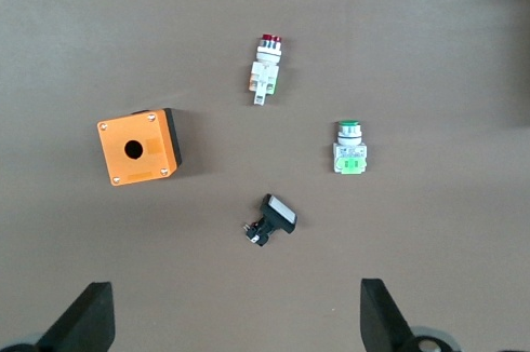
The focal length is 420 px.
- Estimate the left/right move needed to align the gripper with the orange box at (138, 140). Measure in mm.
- From here, 136 mm left.
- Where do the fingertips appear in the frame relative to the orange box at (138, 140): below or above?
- In the frame, the fingertips are below the orange box at (138, 140).
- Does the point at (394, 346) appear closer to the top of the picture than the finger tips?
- No.
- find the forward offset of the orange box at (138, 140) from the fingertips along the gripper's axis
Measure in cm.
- The orange box at (138, 140) is 31.9 cm ahead.
